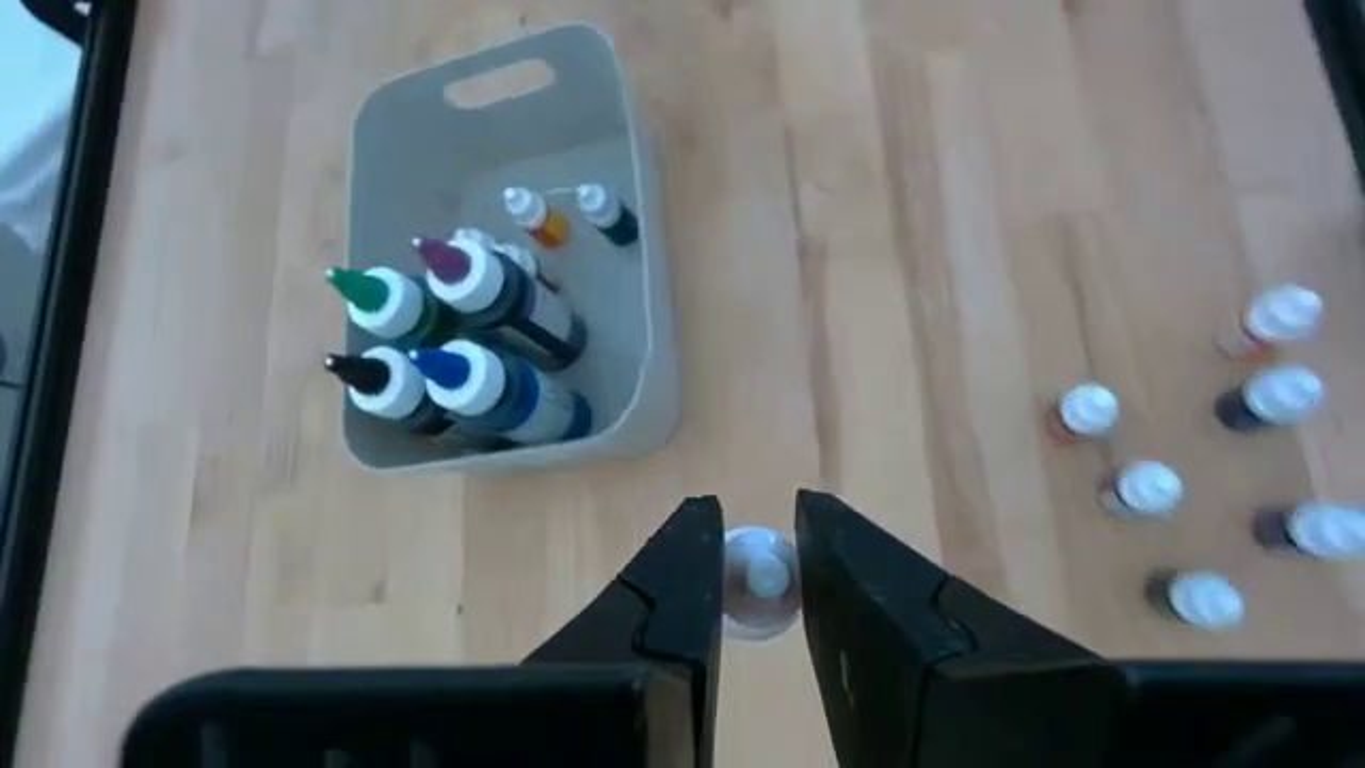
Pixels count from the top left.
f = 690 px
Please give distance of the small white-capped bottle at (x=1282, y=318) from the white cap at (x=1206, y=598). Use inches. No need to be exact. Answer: roughly 4in
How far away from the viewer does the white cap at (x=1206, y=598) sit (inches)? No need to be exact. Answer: roughly 9in
